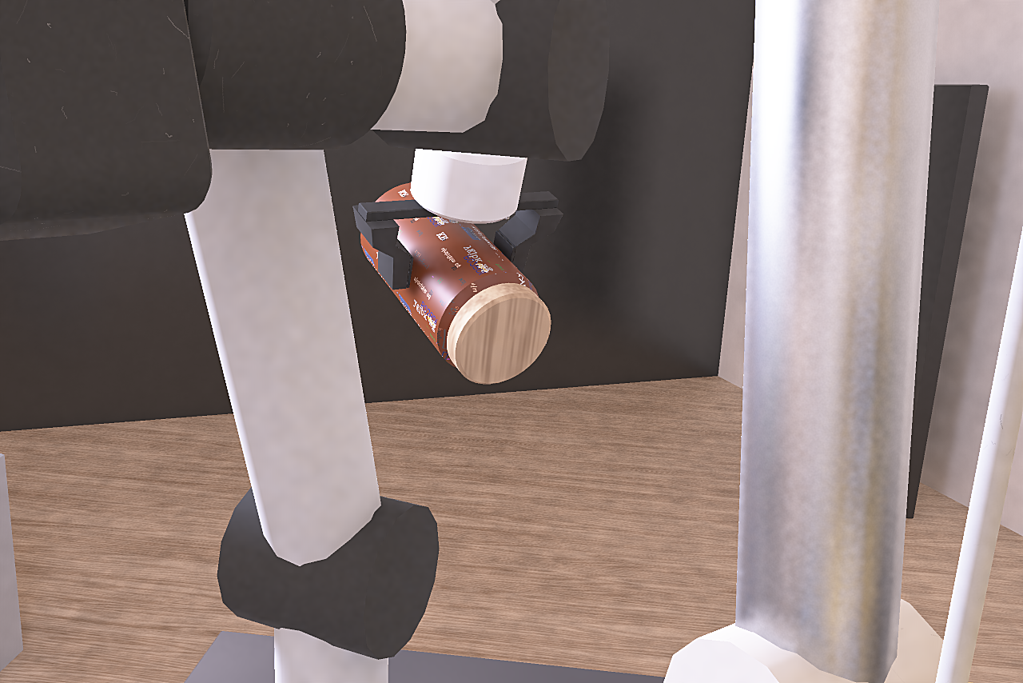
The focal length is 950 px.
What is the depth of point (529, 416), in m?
3.662
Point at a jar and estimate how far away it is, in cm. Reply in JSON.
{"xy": [467, 297], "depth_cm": 53.1}
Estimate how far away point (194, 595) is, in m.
2.305
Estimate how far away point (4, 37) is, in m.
0.141
